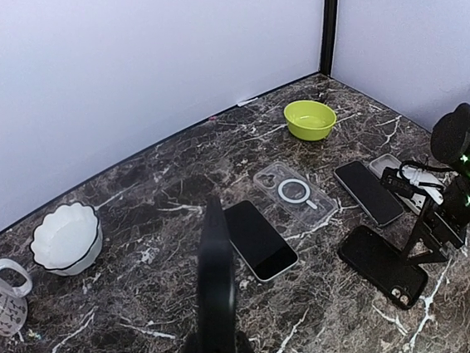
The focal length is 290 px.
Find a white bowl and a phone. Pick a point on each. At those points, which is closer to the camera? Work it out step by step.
White bowl: at (65, 246), depth: about 45.7 cm
Phone: at (266, 253), depth: about 41.0 cm
Compare the depths: 41.0 < 45.7
Closer to the camera: phone
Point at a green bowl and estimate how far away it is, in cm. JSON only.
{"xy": [310, 119], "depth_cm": 60.3}
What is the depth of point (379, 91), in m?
0.71
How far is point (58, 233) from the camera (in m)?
0.47
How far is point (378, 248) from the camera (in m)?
0.39
